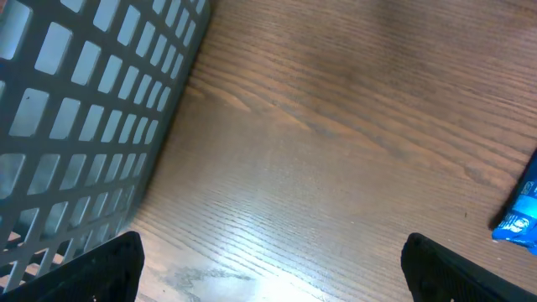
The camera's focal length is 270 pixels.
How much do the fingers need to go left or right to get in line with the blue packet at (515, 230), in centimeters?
Right: 24.2 centimeters

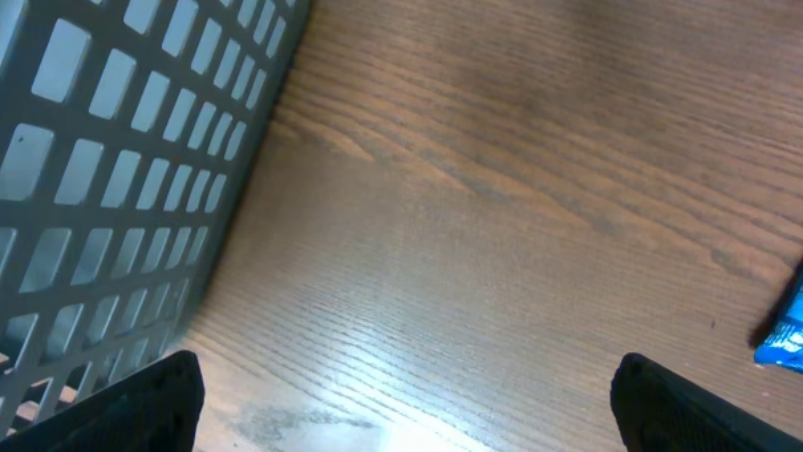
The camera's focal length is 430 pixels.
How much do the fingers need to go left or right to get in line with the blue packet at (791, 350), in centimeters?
Right: 24.2 centimeters

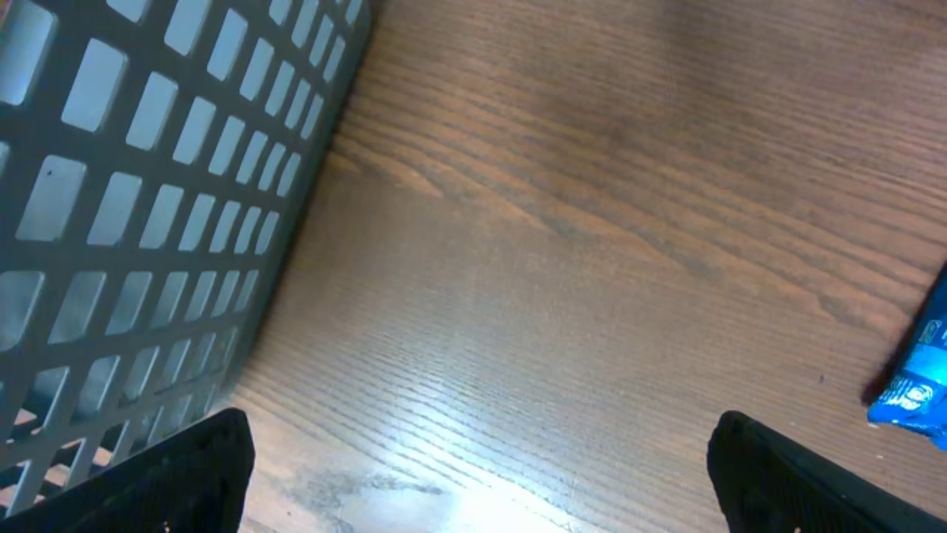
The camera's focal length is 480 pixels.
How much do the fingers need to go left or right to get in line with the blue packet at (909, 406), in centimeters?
Right: 24.2 centimeters

